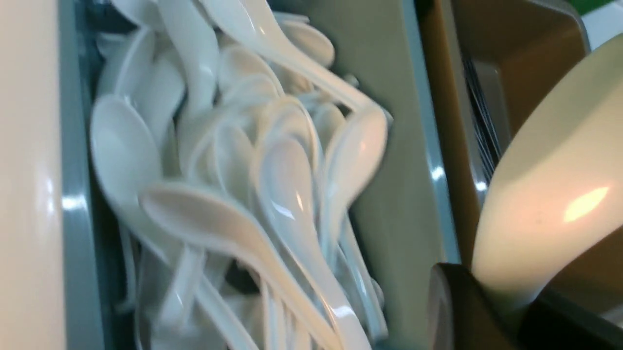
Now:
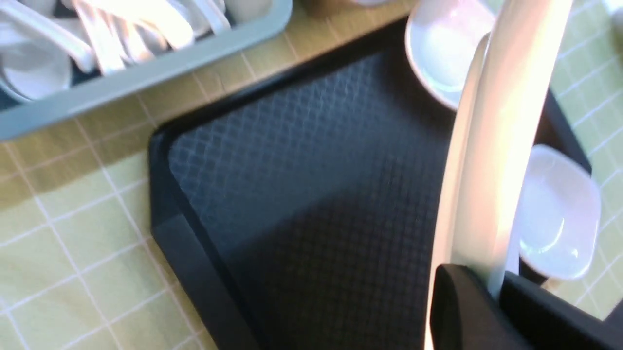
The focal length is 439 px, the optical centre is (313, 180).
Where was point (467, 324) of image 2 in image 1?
on the gripper
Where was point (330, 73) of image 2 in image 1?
out of view
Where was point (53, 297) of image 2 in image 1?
out of view
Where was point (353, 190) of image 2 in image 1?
out of view
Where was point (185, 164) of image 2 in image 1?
out of view
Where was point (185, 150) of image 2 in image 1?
out of view
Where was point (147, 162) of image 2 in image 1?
out of view
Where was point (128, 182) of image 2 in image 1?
out of view
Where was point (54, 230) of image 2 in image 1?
out of view
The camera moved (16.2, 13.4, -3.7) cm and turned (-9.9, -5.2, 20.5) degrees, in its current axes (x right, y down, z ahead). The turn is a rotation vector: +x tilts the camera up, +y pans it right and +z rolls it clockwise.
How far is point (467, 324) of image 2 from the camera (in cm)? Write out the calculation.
Match in image 1: it moves with the camera, so can't triangulate
Depth: about 8.3 cm
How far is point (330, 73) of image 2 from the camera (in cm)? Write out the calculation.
Match in image 1: out of view, so can't triangulate
Depth: about 40.9 cm
